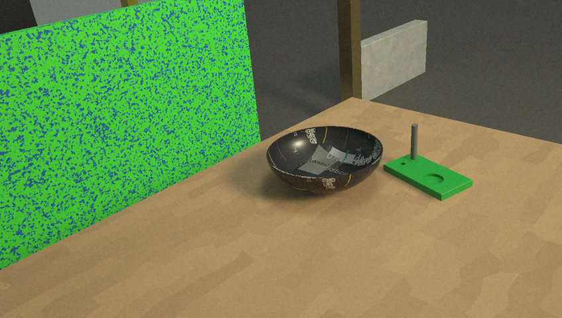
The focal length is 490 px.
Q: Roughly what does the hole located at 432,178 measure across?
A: 2.5 cm
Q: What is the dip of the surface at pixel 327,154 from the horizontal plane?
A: 38 deg
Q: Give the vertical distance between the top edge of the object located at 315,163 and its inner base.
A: 3.4 cm
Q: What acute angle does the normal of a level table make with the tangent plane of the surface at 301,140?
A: 28 deg
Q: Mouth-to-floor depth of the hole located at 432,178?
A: 0.4 cm
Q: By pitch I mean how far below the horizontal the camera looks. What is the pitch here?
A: 27 deg
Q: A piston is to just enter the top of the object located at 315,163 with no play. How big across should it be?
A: 13.3 cm
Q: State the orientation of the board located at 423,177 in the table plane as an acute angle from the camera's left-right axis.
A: 59 deg
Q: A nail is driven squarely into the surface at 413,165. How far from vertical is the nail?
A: 0 deg
